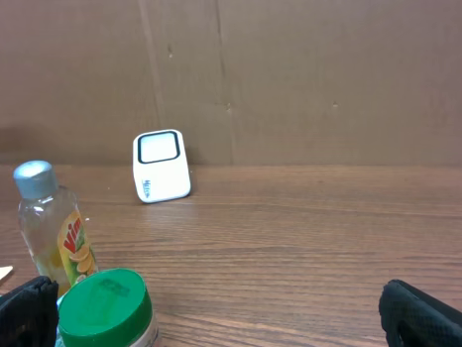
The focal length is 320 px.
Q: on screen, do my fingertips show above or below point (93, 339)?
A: above
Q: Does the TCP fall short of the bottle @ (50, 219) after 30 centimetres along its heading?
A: no
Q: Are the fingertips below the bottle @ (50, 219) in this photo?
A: yes
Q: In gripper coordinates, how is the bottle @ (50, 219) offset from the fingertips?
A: 16.0 centimetres to the left, then 8.3 centimetres down, then 17.2 centimetres forward
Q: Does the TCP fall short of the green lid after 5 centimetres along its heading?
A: yes
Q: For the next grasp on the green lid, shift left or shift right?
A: left
